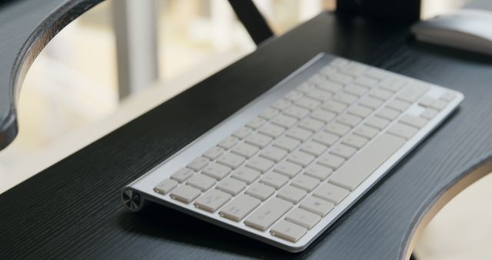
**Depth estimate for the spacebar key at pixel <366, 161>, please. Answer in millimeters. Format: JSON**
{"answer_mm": 914}

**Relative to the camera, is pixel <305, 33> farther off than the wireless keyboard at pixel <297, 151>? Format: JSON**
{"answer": true}

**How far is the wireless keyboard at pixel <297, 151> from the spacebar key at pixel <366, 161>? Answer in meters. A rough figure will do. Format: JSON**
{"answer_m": 0.05}

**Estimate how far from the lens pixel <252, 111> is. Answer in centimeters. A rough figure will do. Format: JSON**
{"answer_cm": 98}

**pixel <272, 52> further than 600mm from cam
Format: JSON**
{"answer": true}

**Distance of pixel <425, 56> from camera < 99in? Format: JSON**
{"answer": true}

